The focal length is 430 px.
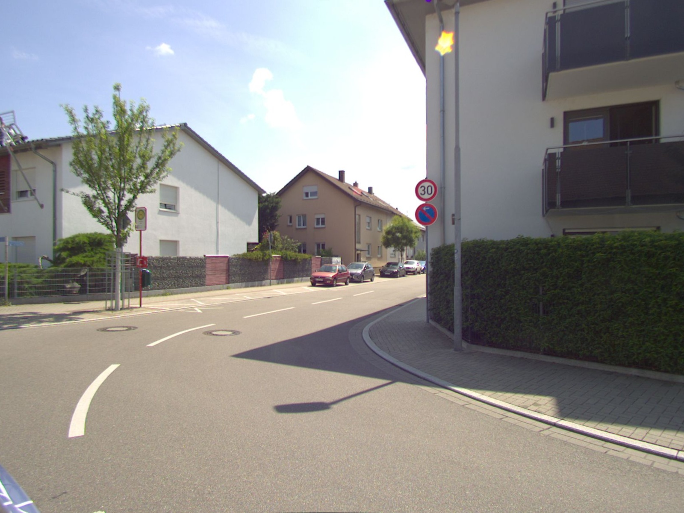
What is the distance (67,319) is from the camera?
11.4 meters

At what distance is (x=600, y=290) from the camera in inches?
254

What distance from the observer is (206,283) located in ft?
69.3

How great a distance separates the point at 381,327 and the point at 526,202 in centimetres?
473

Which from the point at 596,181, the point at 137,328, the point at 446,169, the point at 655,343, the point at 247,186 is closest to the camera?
the point at 655,343

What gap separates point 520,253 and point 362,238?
115ft

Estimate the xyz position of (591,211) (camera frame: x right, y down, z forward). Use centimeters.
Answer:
(548, -97, 959)

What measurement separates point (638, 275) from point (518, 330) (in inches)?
75.0

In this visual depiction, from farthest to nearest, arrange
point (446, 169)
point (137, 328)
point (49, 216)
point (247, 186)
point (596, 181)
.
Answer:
point (247, 186)
point (49, 216)
point (446, 169)
point (137, 328)
point (596, 181)

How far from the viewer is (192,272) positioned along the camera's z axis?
20153 mm

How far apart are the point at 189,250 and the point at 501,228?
1803cm

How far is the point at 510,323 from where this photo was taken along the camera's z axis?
742cm

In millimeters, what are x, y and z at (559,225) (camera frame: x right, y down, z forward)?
(5246, -717, 10507)

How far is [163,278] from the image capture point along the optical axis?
18.6 m

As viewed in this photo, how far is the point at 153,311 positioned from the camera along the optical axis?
44.1 feet

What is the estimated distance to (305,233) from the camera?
42015 mm

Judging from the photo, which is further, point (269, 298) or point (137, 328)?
point (269, 298)

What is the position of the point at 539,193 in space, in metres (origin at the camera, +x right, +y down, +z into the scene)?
(4.85, -1.50, 10.67)

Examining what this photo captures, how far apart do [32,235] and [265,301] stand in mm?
10378

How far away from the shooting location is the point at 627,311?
625cm

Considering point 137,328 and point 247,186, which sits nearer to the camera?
point 137,328

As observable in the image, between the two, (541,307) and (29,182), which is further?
(29,182)

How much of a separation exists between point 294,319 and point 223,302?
231 inches
